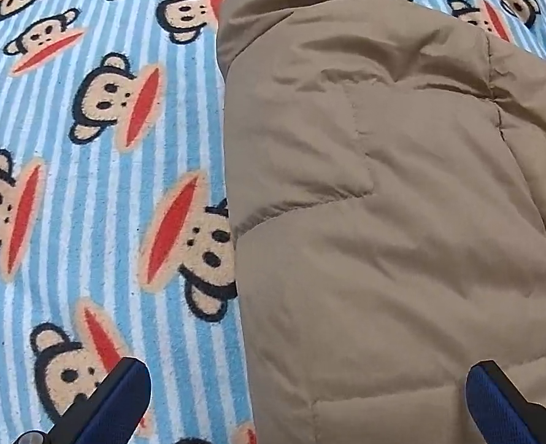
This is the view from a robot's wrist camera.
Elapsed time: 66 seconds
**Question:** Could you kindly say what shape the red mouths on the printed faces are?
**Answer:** Long, narrow pointed ovals

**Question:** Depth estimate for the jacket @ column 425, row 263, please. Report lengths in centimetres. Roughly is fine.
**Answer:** 12 cm

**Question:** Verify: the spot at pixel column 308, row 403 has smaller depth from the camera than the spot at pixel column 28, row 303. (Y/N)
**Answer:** Y

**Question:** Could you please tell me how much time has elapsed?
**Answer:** The elapsed time is 66 seconds.

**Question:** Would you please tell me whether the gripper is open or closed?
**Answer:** The gripper is open, with its two fingertips far apart.

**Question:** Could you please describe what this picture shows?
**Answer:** A tan, quilted item that looks like a padded jacket lies on a blue and white striped fabric printed with cartoon monkey faces, with two dark blue gripper fingertips at the bottom edges.

